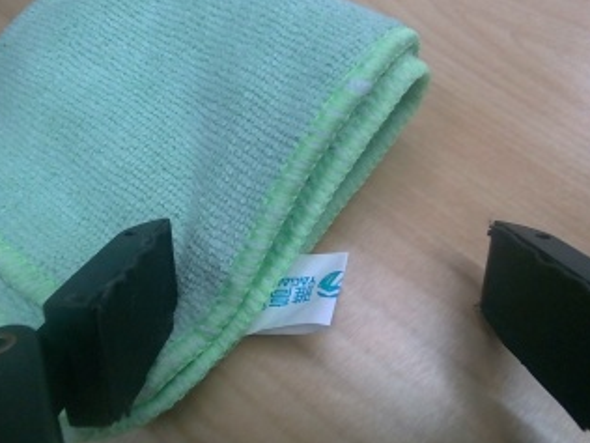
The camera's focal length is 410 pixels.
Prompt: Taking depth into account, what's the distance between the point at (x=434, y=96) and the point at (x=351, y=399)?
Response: ~97 mm

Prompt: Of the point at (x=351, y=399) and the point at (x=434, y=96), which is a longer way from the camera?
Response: The point at (x=434, y=96)

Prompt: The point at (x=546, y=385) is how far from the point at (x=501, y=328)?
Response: ~15 mm

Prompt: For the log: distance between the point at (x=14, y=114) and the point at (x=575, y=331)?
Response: ~134 mm

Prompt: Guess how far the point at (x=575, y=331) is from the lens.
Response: ~64 mm

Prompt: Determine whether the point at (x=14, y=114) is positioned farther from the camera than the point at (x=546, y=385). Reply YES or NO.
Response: YES

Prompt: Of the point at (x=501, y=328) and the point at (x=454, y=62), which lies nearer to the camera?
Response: The point at (x=501, y=328)

